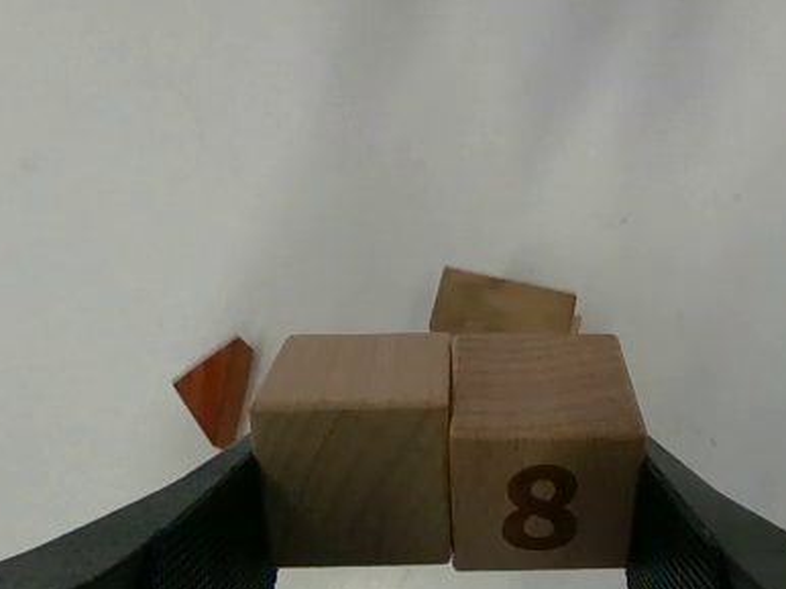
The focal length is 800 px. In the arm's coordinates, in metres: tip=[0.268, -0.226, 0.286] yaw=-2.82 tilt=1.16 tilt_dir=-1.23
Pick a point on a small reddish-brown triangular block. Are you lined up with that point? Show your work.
Small reddish-brown triangular block: pixel (214, 386)
Spot straight below the gripper: (454, 440)
Error right in the image ≈ -0.147 m
Error up in the image ≈ 0.067 m
Image right, in the arm's axes = (cos(yaw), sin(yaw)) = (cos(-2.82), sin(-2.82)) = (-0.949, -0.316)
Image up, in the arm's axes = (-sin(yaw), cos(yaw)) = (0.316, -0.949)
Move = error right · image right + error up · image up = -0.147 · (-0.949, -0.316) + 0.067 · (0.316, -0.949) = (0.161, -0.017) m
Goal = tip + move = (0.268, -0.226) + (0.161, -0.017) = (0.429, -0.243) m
Length of the move = √(0.161² + (-0.017)²) = 0.162 m
Lined up (within 0.02 m)? 0.162 ≥ 0.02, so no
